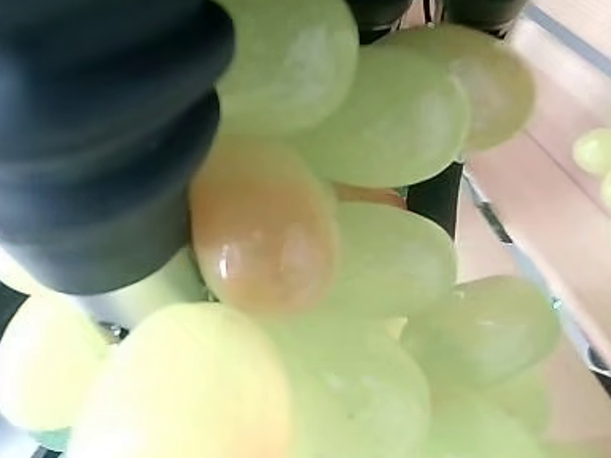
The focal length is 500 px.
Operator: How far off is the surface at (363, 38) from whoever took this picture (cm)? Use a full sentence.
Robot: In camera coordinates, the surface at (363, 38) has a depth of 8.4 cm.
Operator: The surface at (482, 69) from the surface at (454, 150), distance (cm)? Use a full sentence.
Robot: Going straight from the surface at (482, 69) to the surface at (454, 150) covers 1.6 cm.
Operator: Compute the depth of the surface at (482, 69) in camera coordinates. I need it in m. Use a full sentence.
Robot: The surface at (482, 69) has a depth from the camera of 0.088 m.
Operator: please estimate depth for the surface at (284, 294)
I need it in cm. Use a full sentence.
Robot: The surface at (284, 294) is at a depth of 6.8 cm.
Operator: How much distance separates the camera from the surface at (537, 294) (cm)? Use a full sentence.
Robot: In this image, the depth of the surface at (537, 294) is roughly 9.2 cm.
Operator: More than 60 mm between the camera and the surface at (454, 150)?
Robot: yes
